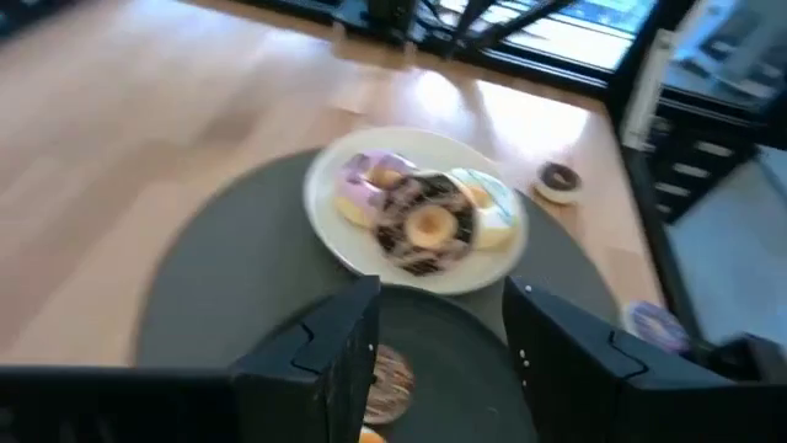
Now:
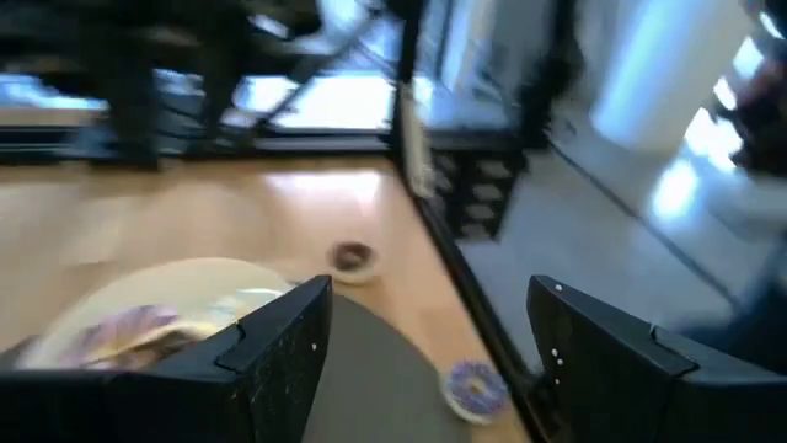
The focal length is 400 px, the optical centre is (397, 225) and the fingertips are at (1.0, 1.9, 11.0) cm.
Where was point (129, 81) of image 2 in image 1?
out of view
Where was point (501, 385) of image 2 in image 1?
[679, 334]
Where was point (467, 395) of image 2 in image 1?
[647, 329]
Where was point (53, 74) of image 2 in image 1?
out of view
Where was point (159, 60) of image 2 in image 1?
out of view
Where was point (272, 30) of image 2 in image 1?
out of view
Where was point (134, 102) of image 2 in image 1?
out of view
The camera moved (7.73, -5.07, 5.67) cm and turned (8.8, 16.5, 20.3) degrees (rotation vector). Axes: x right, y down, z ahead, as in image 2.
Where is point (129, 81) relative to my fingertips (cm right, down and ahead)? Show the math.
In image 1: out of view, so can't triangulate
Estimated depth ≈ 21.7 cm
Right of the camera ≈ -14.7 cm
Down from the camera ≈ -7.9 cm
From the fingertips = (right, down, depth) − fingertips = (-14.7, -7.9, 21.7) − (1.0, 1.9, 11.0) = (-15.7, -9.8, 10.7) cm
Between the fingers? no
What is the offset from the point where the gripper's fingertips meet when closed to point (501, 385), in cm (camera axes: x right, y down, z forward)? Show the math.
In image 1: (679, 334)
Lens distortion: small
Without the rotation = (679, 334) rotated by (-8.8, -16.5, -20.3) degrees = (567, 304)
Shift in y = 304 − 385 = -81 px
Pixels from centre = 304 − 225 = 79 px
Depth = (focal length × move down − pixels from centre × move ahead) / shift = (400 × (-5.07) − 79 × 5.67) / (-81) = (-2028 − 447.93) / (-81) = -2475.93 / (-81) = 30.6 cm
Right of the camera = (x − centre x) × depth / focal length = (501 − 397) × 30.6 / 400 = 8.0 cm
Down from the camera = (y − centre y) × depth / focal length = (385 − 225) × 30.6 / 400 = 12.2 cm
From the fingertips = (right, down, depth) − fingertips = (8.0, 12.2, 30.6) − (1.0, 1.9, 11.0) = (7.0, 10.3, 19.6) cm
Between the fingers? no
